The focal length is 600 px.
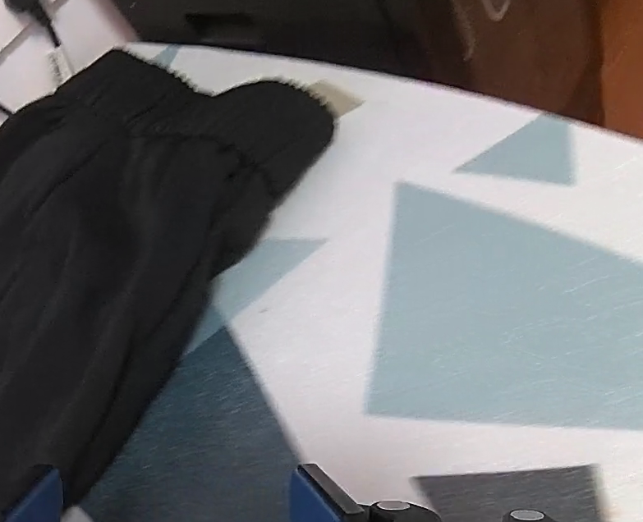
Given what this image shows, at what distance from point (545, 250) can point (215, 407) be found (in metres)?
0.141

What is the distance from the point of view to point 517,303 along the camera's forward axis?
0.212 meters

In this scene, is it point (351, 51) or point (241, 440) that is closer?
point (241, 440)

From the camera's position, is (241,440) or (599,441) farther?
(241,440)

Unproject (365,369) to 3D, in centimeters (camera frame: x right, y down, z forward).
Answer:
(1.7, 3.9, 22.0)

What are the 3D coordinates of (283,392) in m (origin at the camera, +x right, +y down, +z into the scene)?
(-0.014, 0.049, 0.227)

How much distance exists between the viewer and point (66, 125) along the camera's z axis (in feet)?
1.107

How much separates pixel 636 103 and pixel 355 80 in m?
1.078

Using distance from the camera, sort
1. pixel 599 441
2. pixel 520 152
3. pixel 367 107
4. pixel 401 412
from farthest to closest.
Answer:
pixel 367 107
pixel 520 152
pixel 401 412
pixel 599 441

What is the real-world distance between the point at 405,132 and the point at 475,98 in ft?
0.128

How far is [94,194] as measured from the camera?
29.8cm

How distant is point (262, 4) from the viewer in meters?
0.359

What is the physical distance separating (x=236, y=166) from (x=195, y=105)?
2.54 inches

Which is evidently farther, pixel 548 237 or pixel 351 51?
pixel 351 51

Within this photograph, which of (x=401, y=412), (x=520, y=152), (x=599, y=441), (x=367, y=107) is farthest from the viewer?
(x=367, y=107)

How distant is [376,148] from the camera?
0.284 meters

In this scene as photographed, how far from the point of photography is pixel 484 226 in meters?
0.236

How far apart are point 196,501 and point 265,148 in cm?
15.1

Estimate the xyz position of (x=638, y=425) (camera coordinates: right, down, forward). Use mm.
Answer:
(103, 47, 170)

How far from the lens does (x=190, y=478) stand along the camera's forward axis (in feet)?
0.718

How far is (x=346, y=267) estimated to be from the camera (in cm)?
25.0

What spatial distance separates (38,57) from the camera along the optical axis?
451mm
